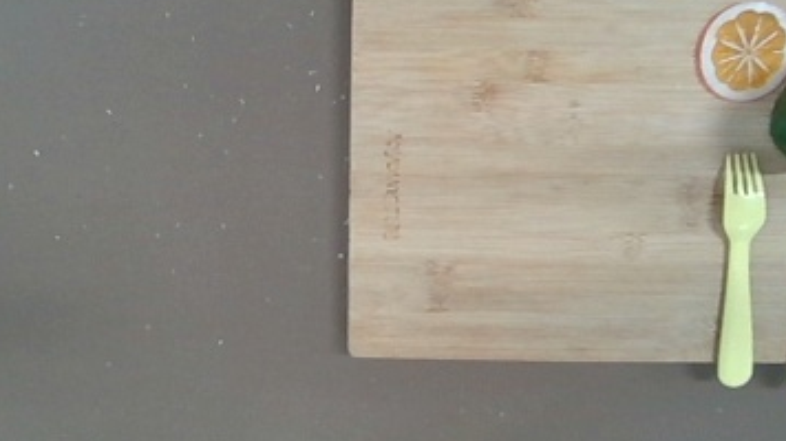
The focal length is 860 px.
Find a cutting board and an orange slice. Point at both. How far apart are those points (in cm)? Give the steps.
Cutting board: pixel (539, 137), depth ≈ 51.8 cm
Orange slice: pixel (751, 38), depth ≈ 49.5 cm
Difference in the image plane ≈ 13.1 cm
Depth difference = 51.8 − 49.5 = 2.3 cm
Straight-line distance = √(difference in the image plane² + depth difference²) = √(13.1² + 2.3²) = 13.3 cm
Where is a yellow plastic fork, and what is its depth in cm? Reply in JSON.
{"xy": [745, 206], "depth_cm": 51.7}
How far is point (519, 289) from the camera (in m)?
0.549
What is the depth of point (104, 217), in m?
0.553
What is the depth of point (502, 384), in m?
0.585
